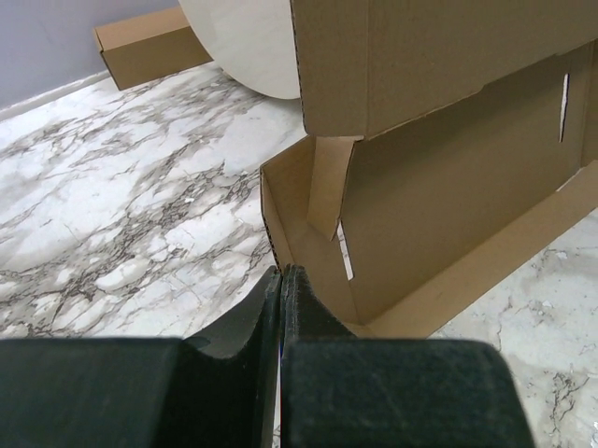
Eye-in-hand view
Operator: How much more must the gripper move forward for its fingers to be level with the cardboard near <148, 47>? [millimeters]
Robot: 386 mm
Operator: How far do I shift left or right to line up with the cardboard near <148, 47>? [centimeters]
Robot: left: 18.3 cm
